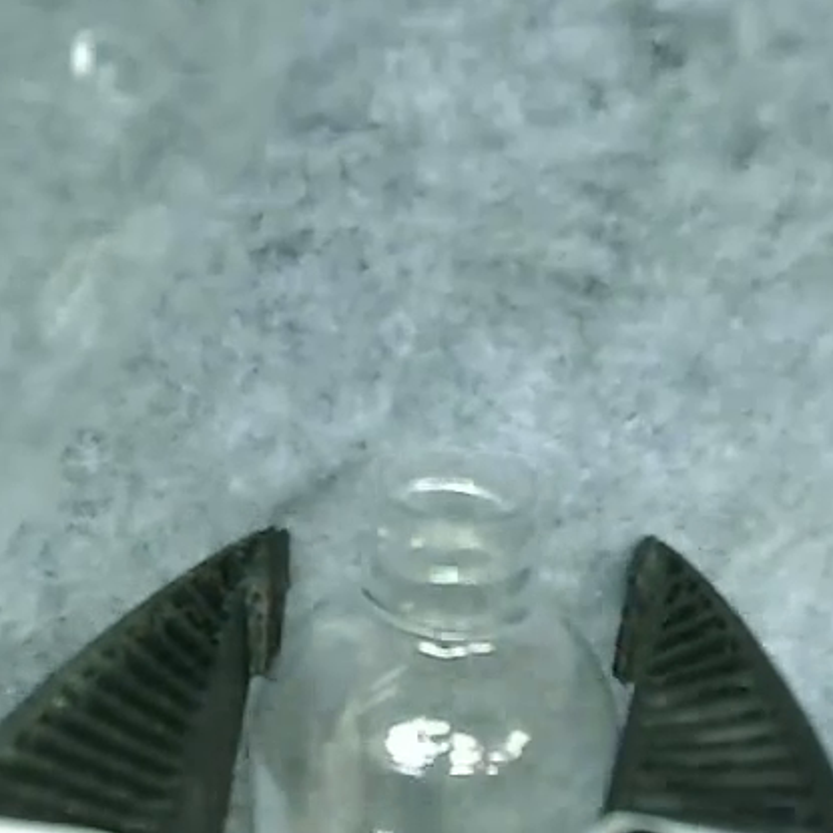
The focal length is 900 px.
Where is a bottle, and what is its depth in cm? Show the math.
Position in the image: (436, 725)
Edge pixels: (280, 661), (595, 661)
Size in pixels = 595 − 280 = 315 px
Actual size ≈ 4.0 cm
Depth = focal length × actual size ÷ size in pixels = 900 × 4.0 ÷ 315 = 11.4 cm
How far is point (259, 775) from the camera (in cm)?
12.0
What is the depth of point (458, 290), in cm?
10.4
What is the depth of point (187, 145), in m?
0.099
